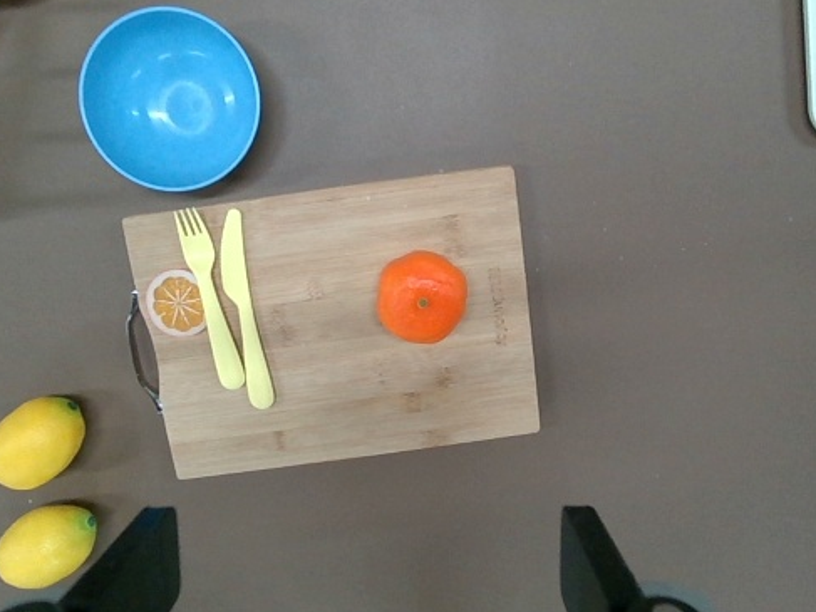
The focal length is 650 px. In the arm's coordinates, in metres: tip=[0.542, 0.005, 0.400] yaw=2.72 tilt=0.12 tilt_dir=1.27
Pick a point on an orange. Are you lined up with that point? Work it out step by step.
Orange: pixel (419, 285)
Going straight down, the gripper lands at: (392, 261)
Offset right in the picture ≈ 0.020 m
Offset up in the picture ≈ -0.015 m
Picture right, in the arm's axes = (cos(yaw), sin(yaw)) = (cos(2.72), sin(2.72)) = (-0.912, 0.409)
Picture up, in the arm's axes = (-sin(yaw), cos(yaw)) = (-0.409, -0.912)
Move = offset right · picture right + offset up · picture up = 0.020 · (-0.912, 0.409) + (-0.015) · (-0.409, -0.912) = (-0.012, 0.022) m
Goal = tip + move = (0.542, 0.005) + (-0.012, 0.022) = (0.530, 0.027) m
Length of the move = √((-0.012)² + 0.022²) = 0.025 m
Lined up (within 0.02 m)? 0.025 ≥ 0.02, so no
